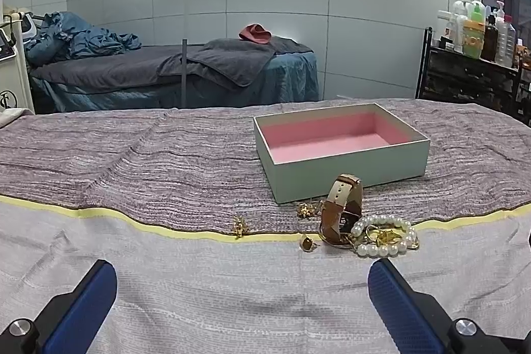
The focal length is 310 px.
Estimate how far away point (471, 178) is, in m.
0.320
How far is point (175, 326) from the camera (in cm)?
19.2
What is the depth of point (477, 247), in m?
0.223
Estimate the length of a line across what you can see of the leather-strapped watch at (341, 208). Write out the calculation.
Physical size ≈ 6.4 cm
Edge pixels: (329, 243), (354, 176)
Size in the image = √((354 - 329)² + (243 - 176)²) = 72 px
